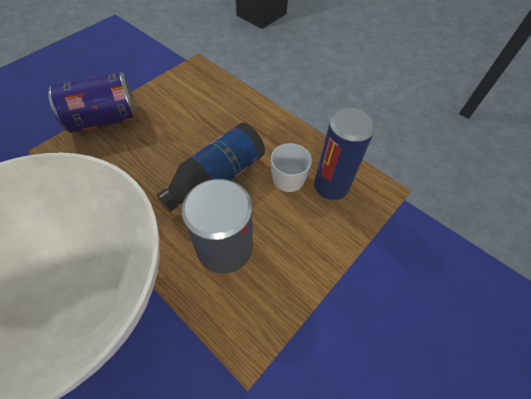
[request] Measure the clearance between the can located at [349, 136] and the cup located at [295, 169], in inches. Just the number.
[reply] 0.4
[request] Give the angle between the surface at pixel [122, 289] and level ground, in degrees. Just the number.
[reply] 45
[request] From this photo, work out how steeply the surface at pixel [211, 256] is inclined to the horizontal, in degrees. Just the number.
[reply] 90
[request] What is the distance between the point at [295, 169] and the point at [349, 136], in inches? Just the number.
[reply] 5.6
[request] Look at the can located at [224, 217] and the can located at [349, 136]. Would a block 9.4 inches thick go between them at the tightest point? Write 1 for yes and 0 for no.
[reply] 0
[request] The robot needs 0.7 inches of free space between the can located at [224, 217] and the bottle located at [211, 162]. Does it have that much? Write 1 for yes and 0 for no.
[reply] 1
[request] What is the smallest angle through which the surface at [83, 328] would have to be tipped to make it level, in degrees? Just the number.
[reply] 0
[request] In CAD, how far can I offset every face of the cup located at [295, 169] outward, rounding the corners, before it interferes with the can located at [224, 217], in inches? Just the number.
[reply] 3.1
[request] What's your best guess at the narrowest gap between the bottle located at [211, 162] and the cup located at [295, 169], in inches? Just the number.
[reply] 0.7
